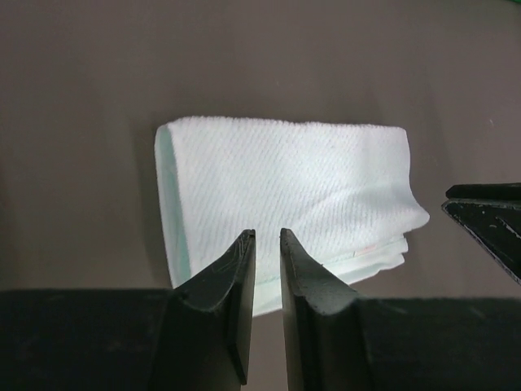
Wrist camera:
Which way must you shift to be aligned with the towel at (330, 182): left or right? right
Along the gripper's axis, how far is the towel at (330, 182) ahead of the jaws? 10.5 cm
